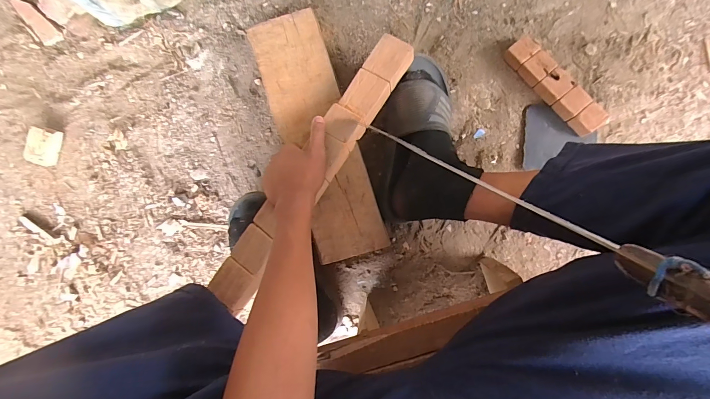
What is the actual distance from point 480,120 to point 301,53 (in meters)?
0.317

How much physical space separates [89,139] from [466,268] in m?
0.733

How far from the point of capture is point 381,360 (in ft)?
1.415

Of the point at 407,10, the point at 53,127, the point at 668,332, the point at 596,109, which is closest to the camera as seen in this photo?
the point at 668,332

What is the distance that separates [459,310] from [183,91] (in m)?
0.590

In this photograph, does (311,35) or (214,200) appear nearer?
(311,35)

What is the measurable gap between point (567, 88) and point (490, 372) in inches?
17.53

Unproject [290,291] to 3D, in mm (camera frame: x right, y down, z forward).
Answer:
(-63, 90, 322)

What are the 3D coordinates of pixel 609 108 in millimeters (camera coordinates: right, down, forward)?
(421, -150, 539)

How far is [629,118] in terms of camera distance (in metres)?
0.536

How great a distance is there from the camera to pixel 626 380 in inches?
10.79

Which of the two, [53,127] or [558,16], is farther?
[53,127]

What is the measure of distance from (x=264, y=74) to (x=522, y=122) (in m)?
0.433

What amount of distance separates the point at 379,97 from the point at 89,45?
0.570m

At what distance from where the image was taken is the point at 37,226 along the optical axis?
0.639m

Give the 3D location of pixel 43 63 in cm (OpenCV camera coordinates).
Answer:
(-60.0, -26.3, 63.2)

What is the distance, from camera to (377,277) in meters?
0.564

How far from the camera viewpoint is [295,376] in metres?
0.272

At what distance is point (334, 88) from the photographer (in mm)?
509

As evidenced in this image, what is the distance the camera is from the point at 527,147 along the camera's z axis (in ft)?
1.793

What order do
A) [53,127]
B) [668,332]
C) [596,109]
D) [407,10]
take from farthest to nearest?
[53,127], [407,10], [596,109], [668,332]

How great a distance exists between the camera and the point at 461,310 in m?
0.429

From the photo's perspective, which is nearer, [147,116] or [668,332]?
[668,332]
